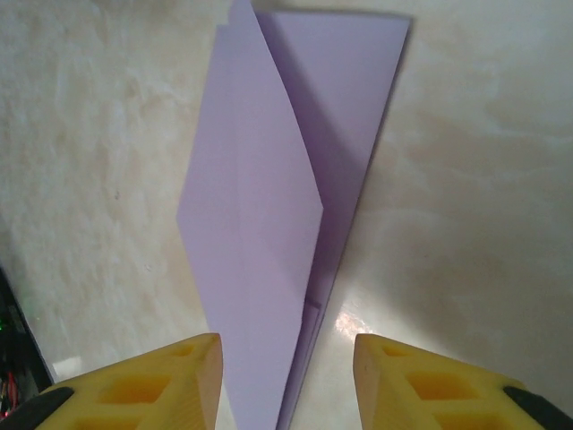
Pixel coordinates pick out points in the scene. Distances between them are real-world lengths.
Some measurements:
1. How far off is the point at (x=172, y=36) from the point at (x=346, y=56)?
About 11.4 cm
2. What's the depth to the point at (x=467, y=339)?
About 10.1 cm
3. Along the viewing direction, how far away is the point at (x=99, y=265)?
About 24.8 cm
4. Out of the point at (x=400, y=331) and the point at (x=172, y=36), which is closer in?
The point at (x=400, y=331)
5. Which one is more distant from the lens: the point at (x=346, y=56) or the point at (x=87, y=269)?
The point at (x=87, y=269)
